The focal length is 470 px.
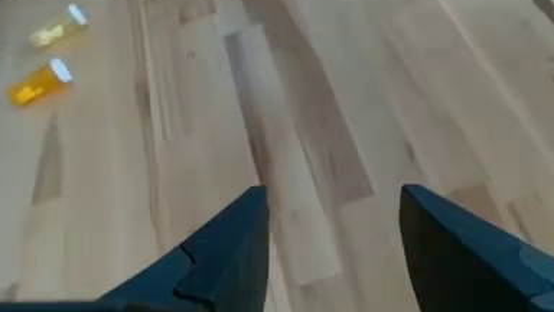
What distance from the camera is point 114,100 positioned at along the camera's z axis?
487 millimetres

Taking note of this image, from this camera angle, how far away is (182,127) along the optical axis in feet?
1.477

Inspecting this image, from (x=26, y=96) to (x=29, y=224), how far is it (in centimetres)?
15.1

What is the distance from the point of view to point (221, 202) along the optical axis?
40.1 centimetres

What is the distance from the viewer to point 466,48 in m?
0.420

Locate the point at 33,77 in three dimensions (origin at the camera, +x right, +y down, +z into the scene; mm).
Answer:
(-261, -85, 506)

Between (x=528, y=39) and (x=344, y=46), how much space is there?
0.558ft

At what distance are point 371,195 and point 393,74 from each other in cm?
12.3

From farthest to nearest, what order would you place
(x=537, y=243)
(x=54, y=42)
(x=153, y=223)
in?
(x=54, y=42) → (x=153, y=223) → (x=537, y=243)

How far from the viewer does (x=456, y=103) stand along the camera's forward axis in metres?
0.395

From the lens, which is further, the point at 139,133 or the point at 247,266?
the point at 139,133

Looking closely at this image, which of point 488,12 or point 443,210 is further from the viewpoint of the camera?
point 488,12

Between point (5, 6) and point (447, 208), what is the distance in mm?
687

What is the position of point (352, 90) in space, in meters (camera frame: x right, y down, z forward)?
(0.070, -0.061, 0.426)

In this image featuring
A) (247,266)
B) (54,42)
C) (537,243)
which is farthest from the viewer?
(54,42)

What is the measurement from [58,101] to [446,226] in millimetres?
503

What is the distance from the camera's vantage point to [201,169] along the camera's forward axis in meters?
0.422

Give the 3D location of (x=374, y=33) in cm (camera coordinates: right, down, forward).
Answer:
(9.7, -12.1, 45.3)

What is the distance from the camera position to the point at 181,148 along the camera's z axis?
17.25 inches

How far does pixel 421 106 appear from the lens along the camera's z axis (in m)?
0.402

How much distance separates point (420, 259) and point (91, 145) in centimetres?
42.7

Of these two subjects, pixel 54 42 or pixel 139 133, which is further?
pixel 54 42

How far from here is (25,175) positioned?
1.525 feet
